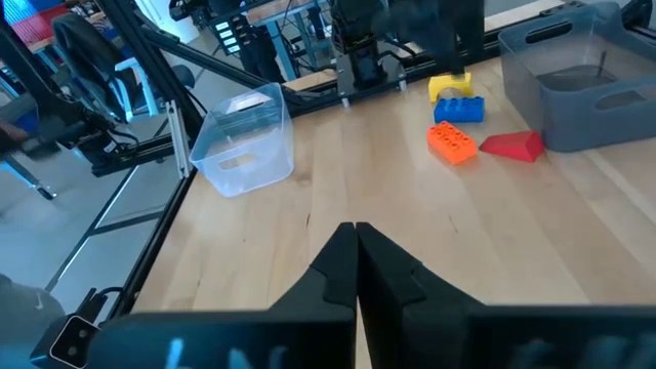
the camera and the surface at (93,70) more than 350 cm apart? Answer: Nope
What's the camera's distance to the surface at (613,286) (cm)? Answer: 25.4
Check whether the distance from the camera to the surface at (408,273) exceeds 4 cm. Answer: Yep
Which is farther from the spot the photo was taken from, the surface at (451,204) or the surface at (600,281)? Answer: surface at (451,204)
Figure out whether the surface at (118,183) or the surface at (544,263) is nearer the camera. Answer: surface at (544,263)
